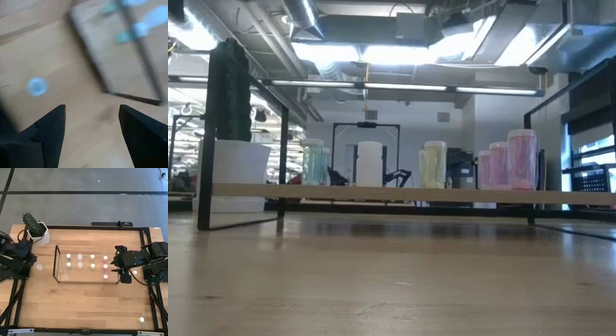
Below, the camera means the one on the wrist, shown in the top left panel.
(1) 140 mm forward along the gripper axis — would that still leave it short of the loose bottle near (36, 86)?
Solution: Yes.
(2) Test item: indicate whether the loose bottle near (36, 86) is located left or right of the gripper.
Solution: Left.
